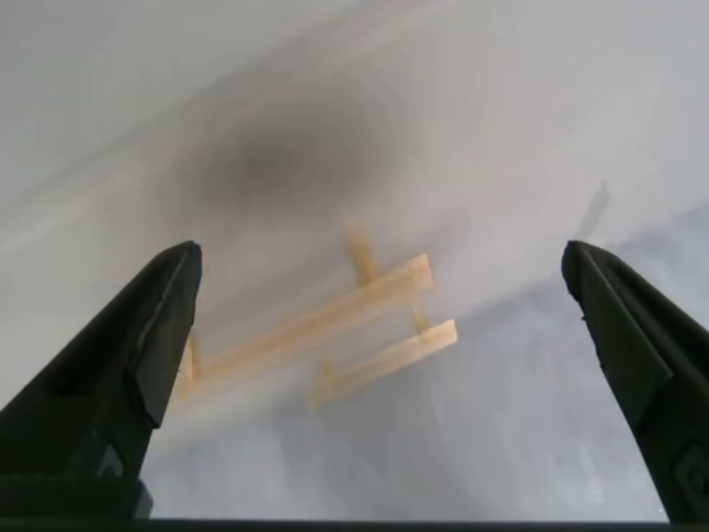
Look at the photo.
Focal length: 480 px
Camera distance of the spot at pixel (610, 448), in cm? Around 58.3 centimetres.
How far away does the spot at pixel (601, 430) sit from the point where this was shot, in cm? It's 58.7 centimetres away.
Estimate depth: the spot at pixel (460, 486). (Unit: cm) It's about 61.4 centimetres away.
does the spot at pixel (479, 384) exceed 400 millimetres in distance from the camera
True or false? true
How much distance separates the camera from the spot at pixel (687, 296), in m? It's 0.551 metres away.
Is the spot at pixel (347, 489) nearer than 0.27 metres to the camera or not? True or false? false
